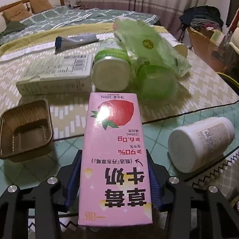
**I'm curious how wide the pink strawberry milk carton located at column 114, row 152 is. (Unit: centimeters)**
Something like 4.8 cm.

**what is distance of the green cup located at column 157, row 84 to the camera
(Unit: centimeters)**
I'd estimate 17.2 cm.

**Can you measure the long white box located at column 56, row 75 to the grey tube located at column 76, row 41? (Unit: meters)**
Somewhere around 0.192 m.

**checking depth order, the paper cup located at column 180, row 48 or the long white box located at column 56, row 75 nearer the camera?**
The long white box, by the look of it.

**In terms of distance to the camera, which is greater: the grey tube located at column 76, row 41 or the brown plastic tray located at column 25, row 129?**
The more distant is the grey tube.

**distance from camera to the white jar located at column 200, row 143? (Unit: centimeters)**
Looks like 10.4 cm.

